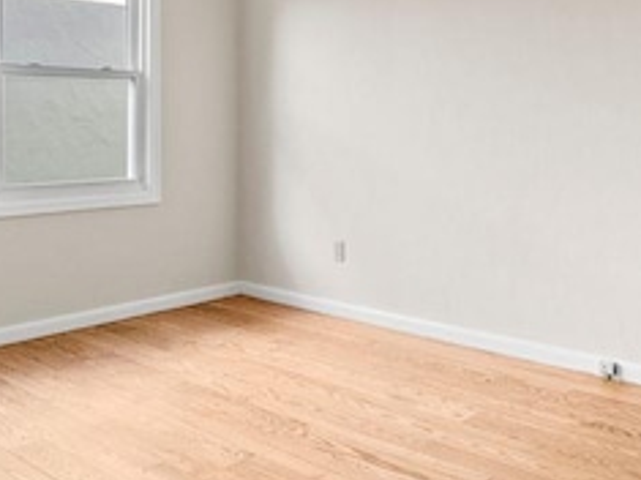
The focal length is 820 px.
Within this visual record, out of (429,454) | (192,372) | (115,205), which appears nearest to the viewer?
(429,454)

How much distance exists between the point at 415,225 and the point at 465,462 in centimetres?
168

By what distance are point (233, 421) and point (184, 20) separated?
8.46 ft

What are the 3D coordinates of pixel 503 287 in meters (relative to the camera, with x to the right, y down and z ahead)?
(0.88, 0.21, 4.01)

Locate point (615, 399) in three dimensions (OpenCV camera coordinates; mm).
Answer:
(1189, 622, 3418)

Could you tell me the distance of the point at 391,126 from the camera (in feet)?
14.3

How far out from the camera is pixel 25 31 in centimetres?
418

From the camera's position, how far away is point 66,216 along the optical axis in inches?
172

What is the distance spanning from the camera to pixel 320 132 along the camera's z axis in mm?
4696

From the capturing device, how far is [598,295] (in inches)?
145

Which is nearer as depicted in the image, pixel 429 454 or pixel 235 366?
pixel 429 454

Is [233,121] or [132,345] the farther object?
[233,121]

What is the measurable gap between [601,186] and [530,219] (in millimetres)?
389

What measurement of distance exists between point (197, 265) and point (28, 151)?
4.15 ft

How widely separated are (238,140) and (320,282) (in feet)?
3.54

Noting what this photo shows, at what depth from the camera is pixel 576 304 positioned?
376 cm

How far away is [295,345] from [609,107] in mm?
1876

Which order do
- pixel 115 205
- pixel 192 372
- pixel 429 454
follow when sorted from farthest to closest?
pixel 115 205 → pixel 192 372 → pixel 429 454

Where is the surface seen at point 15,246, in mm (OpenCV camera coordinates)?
(-1531, 13, 4186)

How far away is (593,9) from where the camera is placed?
3.52 metres

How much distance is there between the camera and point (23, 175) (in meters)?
4.27

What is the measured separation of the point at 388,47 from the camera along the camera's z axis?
4313mm
